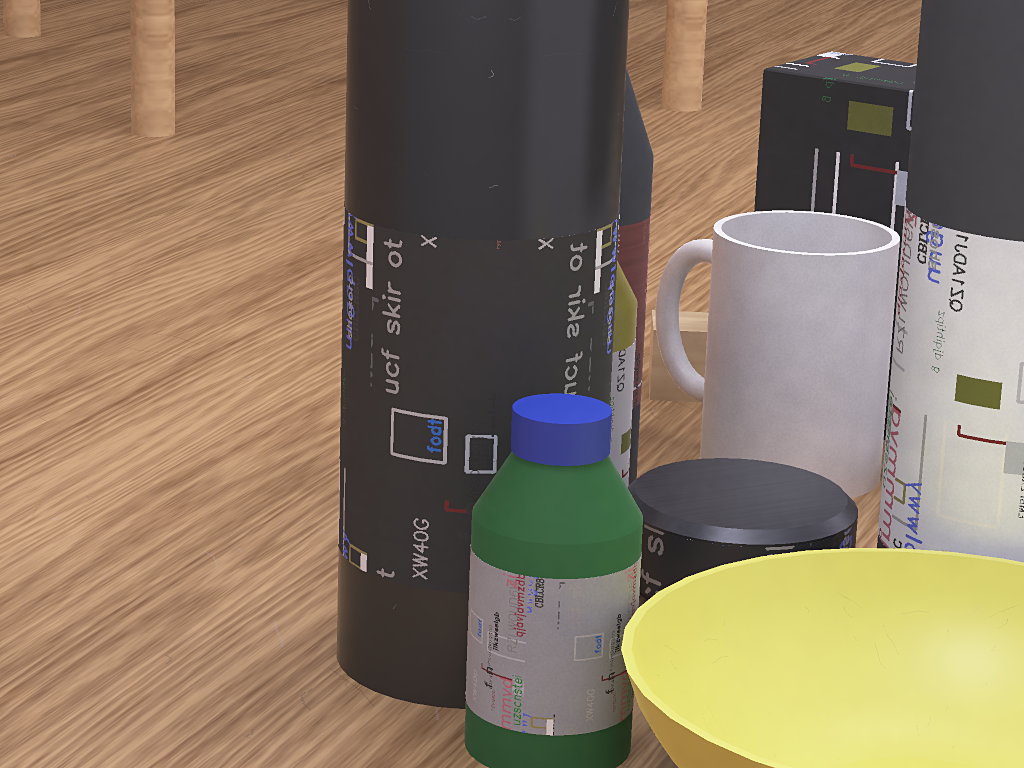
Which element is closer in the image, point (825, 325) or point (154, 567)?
point (154, 567)

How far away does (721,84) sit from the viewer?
1.91m

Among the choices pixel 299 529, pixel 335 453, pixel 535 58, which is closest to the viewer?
pixel 535 58

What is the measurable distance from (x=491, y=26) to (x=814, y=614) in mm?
215

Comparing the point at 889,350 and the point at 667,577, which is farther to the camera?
the point at 889,350

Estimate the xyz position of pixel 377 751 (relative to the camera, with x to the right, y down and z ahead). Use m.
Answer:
(-0.042, 0.113, 0.800)

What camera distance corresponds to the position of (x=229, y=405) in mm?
1127

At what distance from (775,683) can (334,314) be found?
1.665ft

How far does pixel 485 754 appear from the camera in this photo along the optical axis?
2.596 feet

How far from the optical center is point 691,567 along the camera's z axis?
2.968ft

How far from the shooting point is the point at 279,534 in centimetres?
97.8

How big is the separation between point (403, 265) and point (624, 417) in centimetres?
17.5

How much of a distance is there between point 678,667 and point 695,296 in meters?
0.56

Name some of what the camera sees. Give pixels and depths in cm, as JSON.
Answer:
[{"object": "mug", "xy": [790, 340], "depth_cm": 101.4}]

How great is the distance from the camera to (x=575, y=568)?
0.77m

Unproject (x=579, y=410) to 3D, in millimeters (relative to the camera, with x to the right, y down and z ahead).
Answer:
(20, 8, 776)

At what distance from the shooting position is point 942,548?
848 millimetres

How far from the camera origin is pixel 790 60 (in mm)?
2015
